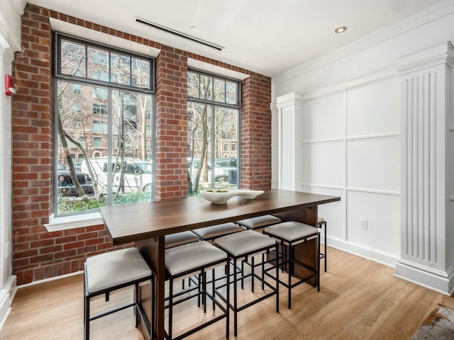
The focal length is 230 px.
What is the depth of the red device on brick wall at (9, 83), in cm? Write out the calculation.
Opposite edges: (9, 74), (10, 96)
Real span ~ 19.0 cm
Span in the image = sqrt((10 - 9)**2 + (96 - 74)**2) = 22 px
Depth = focal length * real span / span in the image = 230 * 19.0 / 22 = 198.6 cm
